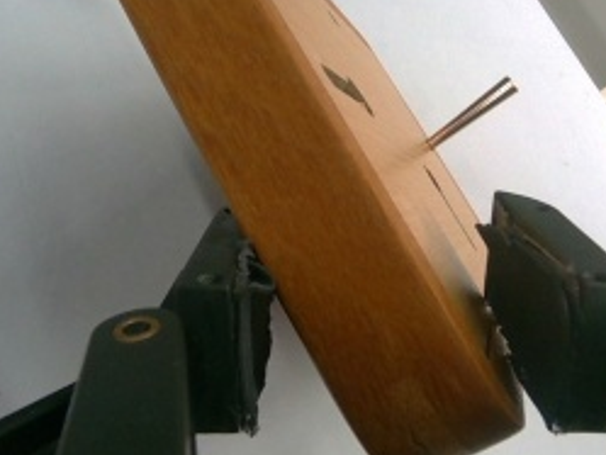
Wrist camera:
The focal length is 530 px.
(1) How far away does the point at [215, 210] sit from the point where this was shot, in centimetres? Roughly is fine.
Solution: 18 cm.
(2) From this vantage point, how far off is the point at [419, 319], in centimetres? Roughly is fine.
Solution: 7 cm.
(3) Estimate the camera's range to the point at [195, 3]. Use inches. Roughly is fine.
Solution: 3 in.
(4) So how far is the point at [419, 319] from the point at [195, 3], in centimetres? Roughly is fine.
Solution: 5 cm.
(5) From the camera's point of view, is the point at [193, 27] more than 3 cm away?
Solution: Yes.
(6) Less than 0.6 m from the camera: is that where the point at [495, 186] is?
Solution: Yes.
